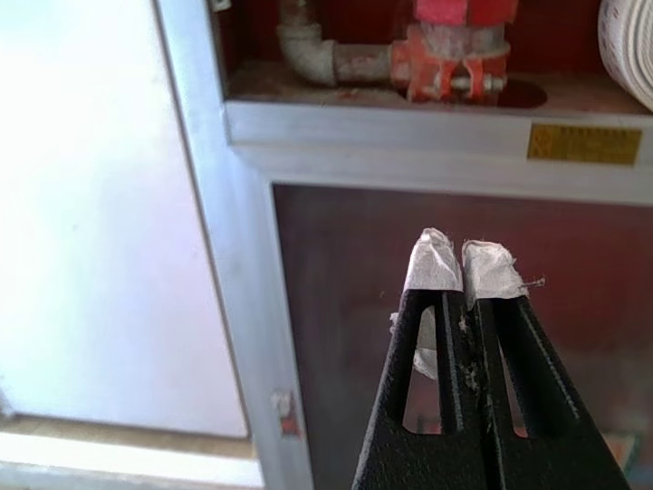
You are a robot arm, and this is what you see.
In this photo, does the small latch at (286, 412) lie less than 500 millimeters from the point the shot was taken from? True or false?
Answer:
False
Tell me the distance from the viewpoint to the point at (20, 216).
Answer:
38.0 inches
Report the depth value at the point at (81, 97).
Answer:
32.4 inches
